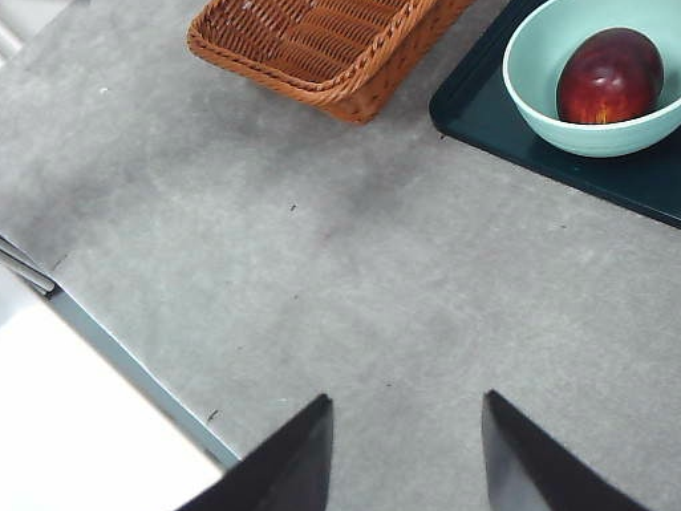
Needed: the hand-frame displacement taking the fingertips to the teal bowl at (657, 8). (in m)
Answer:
right by 0.155 m / up by 0.088 m / forward by 0.298 m
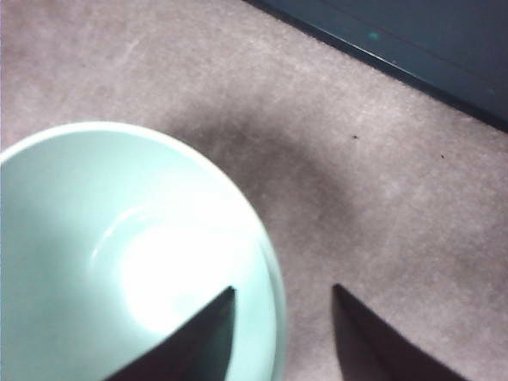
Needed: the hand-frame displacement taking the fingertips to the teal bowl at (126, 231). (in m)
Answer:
left by 0.068 m / up by 0.001 m / forward by 0.048 m
